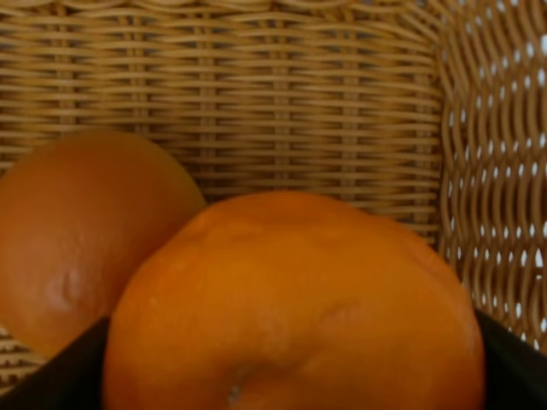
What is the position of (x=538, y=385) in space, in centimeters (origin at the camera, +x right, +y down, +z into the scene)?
(4.9, 3.3, 9.6)

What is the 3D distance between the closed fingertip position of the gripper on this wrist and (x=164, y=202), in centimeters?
5.1

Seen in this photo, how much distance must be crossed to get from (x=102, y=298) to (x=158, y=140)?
0.231ft

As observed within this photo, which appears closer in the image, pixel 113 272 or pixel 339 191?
pixel 113 272

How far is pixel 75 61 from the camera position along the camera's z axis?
179 mm

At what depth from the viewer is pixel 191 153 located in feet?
0.61

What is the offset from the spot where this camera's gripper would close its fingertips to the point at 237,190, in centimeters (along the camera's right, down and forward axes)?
(-1.7, -3.7, 6.7)

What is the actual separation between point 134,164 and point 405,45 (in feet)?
0.36

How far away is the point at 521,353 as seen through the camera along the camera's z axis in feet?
0.34

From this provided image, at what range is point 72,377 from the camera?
0.10m

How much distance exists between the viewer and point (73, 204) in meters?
0.13

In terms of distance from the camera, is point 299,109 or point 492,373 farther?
point 299,109

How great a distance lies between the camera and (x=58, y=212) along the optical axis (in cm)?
13.0

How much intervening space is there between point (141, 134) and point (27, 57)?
45 mm

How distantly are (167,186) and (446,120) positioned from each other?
11.0cm

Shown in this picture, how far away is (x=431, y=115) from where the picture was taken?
192 mm

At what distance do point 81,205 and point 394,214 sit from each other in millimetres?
114

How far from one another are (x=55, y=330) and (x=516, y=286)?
0.14 meters

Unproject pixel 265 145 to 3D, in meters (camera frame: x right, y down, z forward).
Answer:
(-0.003, -0.023, 0.187)

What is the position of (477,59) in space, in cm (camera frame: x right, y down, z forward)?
(7.3, -5.3, 18.4)

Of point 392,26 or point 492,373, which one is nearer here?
point 492,373

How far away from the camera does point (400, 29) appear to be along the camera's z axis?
187 millimetres

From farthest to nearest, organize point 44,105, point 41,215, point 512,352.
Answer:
point 44,105 > point 41,215 > point 512,352

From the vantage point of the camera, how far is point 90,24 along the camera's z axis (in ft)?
0.58

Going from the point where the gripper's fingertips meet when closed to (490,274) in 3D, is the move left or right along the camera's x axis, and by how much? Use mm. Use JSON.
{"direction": "right", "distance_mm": 73}

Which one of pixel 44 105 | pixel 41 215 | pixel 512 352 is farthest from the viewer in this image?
pixel 44 105
